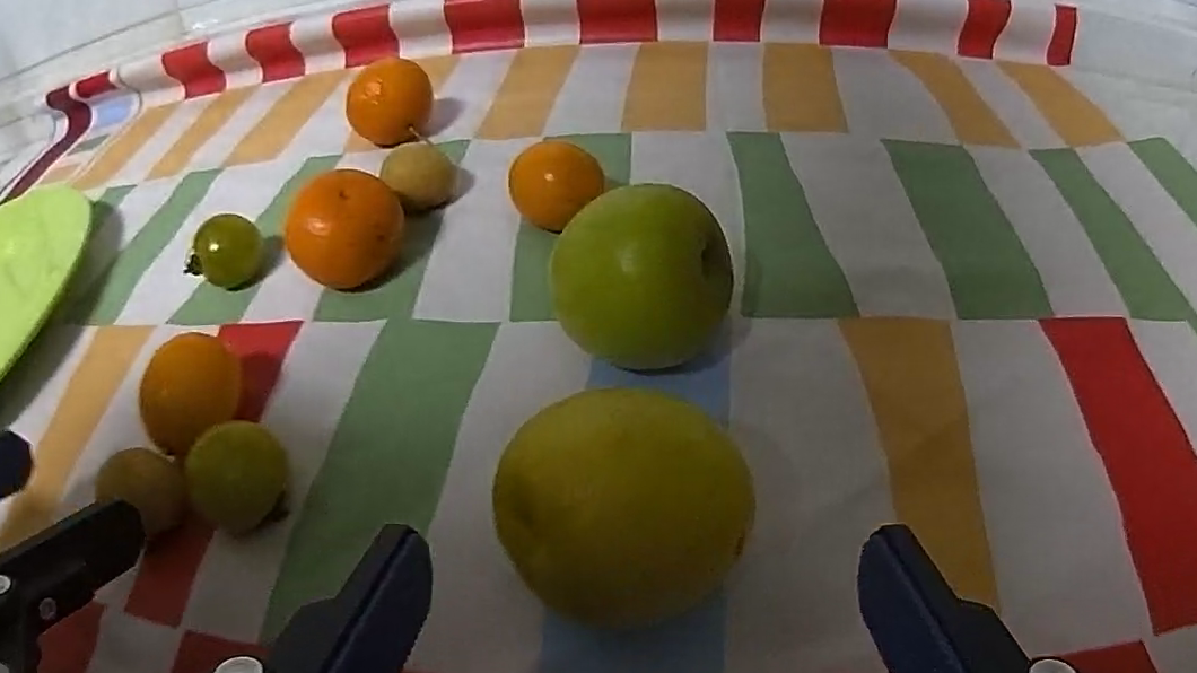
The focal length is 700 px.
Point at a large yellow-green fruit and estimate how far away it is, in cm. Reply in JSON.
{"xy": [625, 508], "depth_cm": 11.6}
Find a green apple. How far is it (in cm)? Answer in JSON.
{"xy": [641, 277], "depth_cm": 16.6}
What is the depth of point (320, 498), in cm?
16.6
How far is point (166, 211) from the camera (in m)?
0.277
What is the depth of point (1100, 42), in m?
0.342
